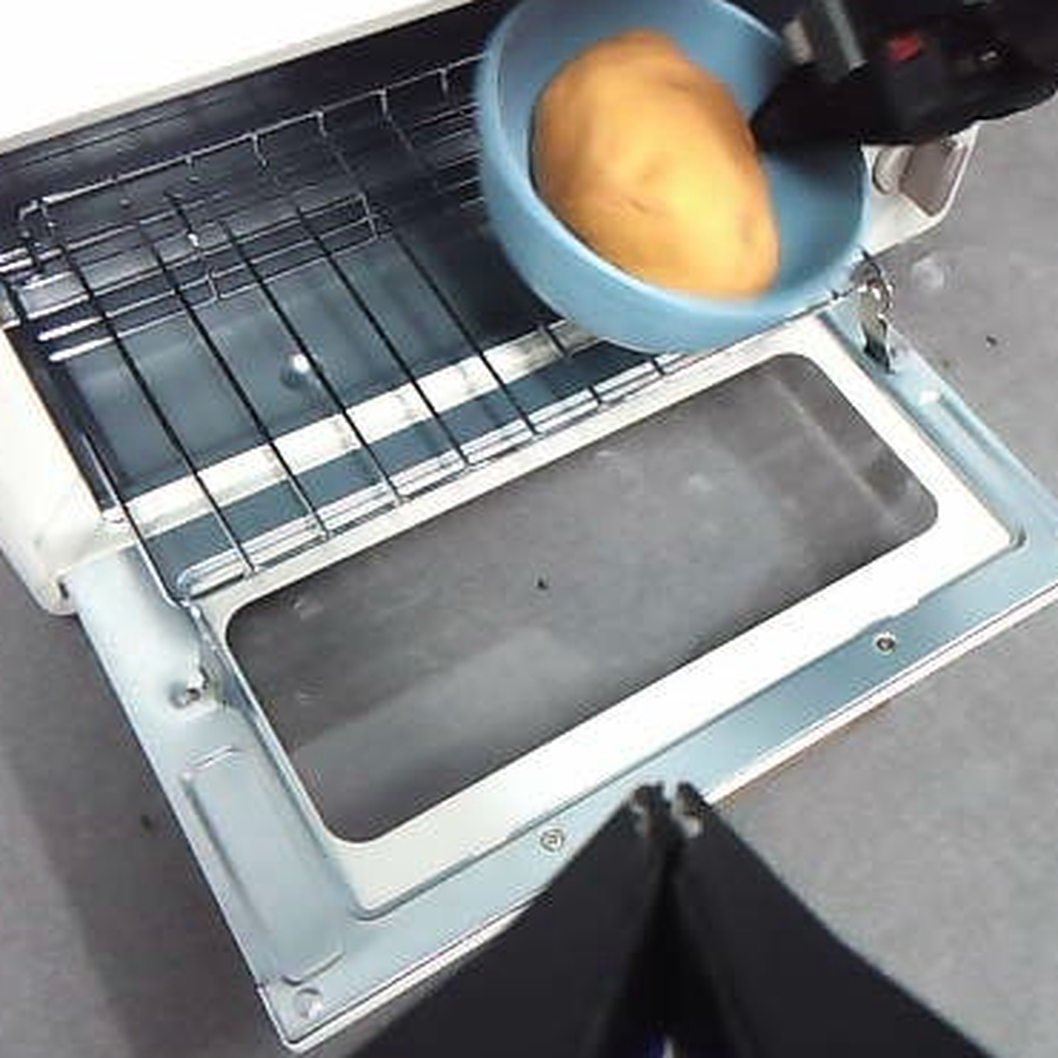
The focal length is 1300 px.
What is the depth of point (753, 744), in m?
0.39
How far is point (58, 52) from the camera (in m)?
0.28
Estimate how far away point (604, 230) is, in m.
0.39
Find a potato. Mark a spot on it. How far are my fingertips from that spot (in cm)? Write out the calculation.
Where the fingertips would meet: pixel (674, 876), depth ≈ 12.3 cm
Potato: pixel (656, 158), depth ≈ 39.0 cm
Forward = object depth − fingertip depth = 39.0 − 12.3 = 26.7 cm
Right of the fingertips ≈ -0.3 cm
Down from the fingertips ≈ -15.2 cm
Straight-line distance = √(forward² + right² + down²) = √(26.7² + (-0.3)² + (-15.2)²) = 30.7 cm
